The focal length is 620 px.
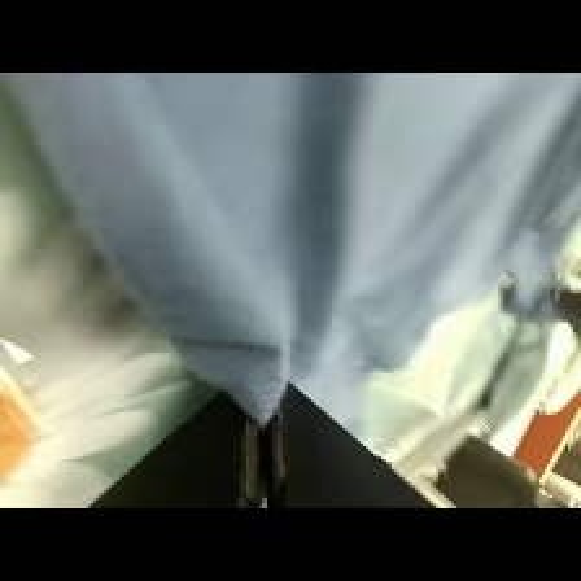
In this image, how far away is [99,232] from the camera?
0.517ft

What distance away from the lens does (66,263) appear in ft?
0.51

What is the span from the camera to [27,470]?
0.18 metres

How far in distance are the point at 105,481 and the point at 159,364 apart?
0.149 feet

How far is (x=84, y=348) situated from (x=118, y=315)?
0.044 ft

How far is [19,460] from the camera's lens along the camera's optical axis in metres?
0.17

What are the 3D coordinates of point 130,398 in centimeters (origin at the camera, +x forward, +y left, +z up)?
(20.3, 4.5, -3.2)

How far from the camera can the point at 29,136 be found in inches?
5.14

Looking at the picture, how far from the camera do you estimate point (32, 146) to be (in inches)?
5.20

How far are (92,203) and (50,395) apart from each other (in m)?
0.06

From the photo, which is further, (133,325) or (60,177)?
(133,325)

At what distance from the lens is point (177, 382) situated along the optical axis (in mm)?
220

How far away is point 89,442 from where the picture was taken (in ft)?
0.64

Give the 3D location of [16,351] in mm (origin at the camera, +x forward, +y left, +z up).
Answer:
(156, 64, -13)

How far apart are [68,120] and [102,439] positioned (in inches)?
4.27

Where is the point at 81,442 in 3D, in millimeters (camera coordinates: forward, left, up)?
(193, 59, -44)

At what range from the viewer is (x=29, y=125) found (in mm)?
129

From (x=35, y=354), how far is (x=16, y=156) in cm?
5.5
